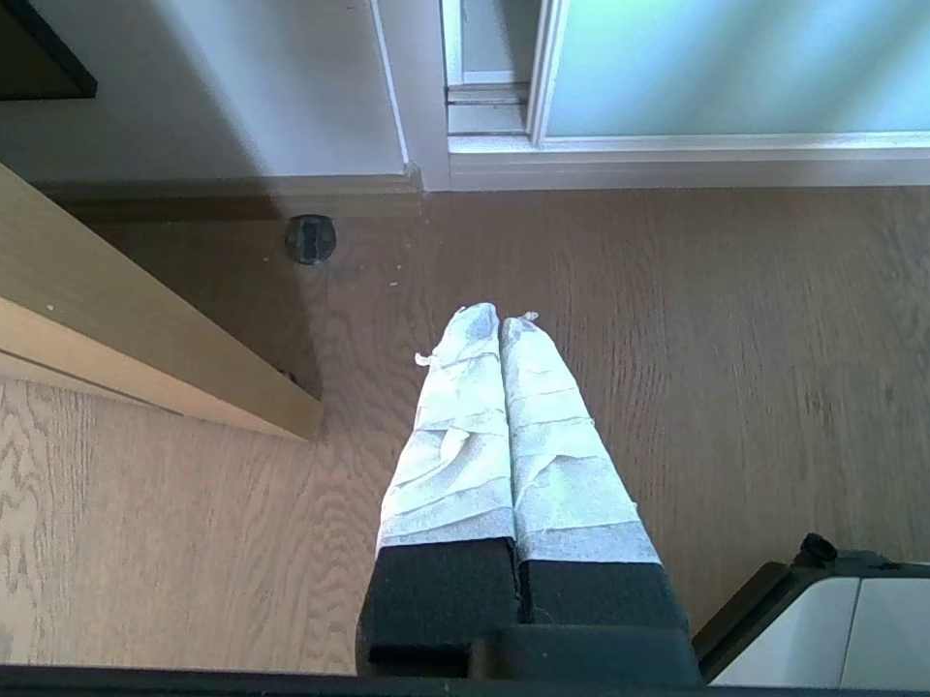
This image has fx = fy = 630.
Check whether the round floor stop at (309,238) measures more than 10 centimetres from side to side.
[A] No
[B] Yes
A
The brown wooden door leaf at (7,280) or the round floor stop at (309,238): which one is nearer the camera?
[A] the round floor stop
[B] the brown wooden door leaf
B
